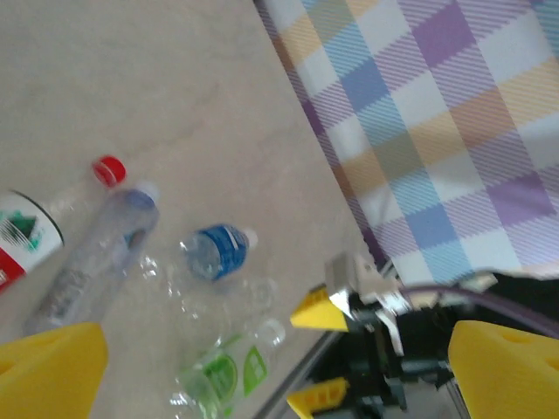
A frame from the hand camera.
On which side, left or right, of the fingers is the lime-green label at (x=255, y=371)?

Left.

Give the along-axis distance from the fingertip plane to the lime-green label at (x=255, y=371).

~20 centimeters.

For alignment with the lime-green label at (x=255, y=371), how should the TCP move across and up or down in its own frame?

2 centimeters left / 26 centimeters down.

